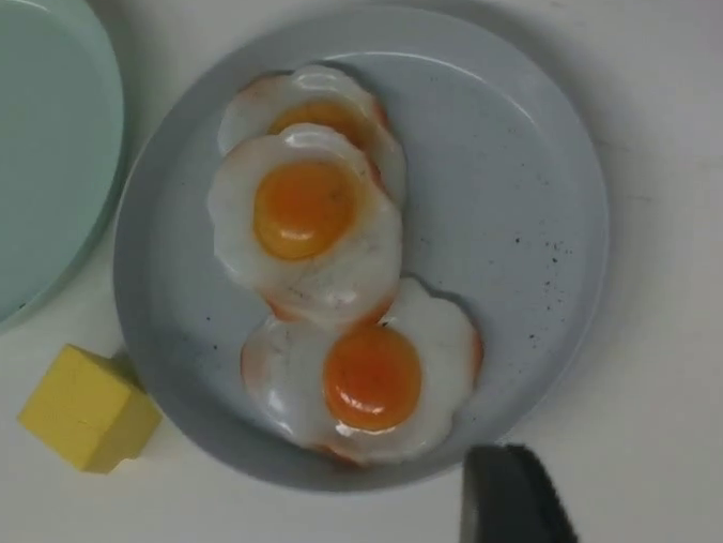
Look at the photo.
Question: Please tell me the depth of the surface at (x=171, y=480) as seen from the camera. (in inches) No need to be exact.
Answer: Looks like 15 inches.

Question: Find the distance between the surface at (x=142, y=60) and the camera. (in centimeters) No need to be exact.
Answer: The camera is 42 centimeters from the surface at (x=142, y=60).

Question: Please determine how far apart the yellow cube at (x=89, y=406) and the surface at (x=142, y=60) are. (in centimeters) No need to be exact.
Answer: It comes to 16 centimeters.

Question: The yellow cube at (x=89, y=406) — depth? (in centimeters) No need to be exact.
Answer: The yellow cube at (x=89, y=406) sits about 35 centimeters away.

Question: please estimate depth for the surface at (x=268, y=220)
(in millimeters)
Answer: About 364 millimeters from the camera.

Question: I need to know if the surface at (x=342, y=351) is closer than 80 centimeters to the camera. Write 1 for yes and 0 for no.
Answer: 1

